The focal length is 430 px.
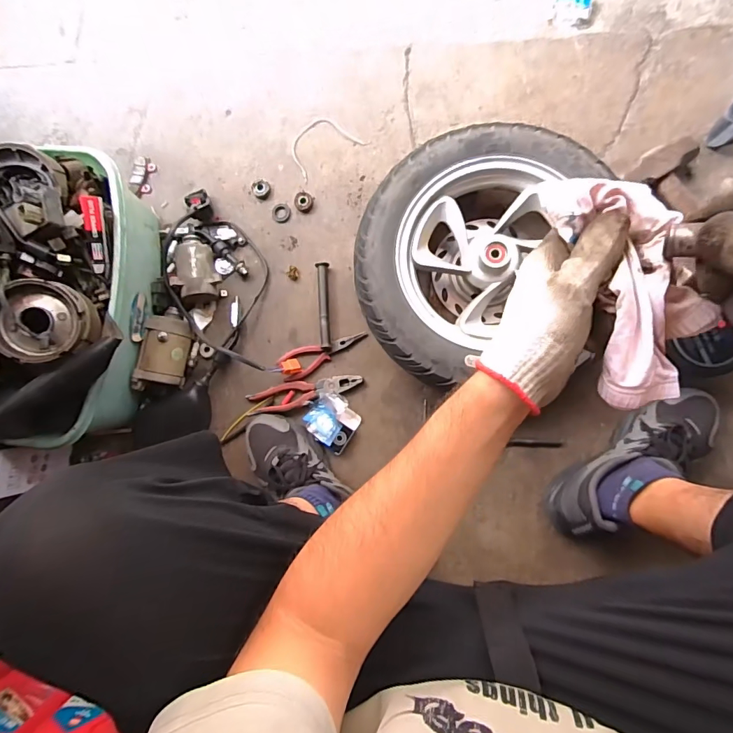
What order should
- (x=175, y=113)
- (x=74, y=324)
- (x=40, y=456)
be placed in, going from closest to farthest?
(x=74, y=324)
(x=40, y=456)
(x=175, y=113)

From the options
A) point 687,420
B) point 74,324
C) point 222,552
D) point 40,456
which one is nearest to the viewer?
point 222,552

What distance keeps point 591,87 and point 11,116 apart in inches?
41.34

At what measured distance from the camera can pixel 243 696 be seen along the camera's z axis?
0.808 feet

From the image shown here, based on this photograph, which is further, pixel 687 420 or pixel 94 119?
pixel 94 119

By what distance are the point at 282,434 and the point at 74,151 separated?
514 mm

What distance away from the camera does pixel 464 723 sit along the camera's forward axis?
26.6cm

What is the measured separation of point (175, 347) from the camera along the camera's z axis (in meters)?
0.690

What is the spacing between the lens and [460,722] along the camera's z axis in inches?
10.44

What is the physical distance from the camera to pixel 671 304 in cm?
28.2

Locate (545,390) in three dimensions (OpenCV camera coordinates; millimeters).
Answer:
(119, 16, 286)

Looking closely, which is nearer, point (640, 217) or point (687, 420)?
point (640, 217)

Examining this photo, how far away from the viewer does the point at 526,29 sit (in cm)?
74.8

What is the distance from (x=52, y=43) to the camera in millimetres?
845

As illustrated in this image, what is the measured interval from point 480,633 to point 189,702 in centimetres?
22.1

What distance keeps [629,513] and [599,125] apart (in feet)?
2.011

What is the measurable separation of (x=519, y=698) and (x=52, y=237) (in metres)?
0.688

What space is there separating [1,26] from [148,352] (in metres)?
0.800

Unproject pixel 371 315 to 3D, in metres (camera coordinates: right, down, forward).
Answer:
(0.007, -0.072, 0.612)

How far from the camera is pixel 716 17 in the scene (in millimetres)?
725

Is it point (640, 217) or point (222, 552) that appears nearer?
point (640, 217)

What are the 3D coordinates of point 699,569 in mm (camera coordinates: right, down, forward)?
(264, 161, 340)

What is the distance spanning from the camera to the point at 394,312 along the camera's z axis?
59.7 centimetres
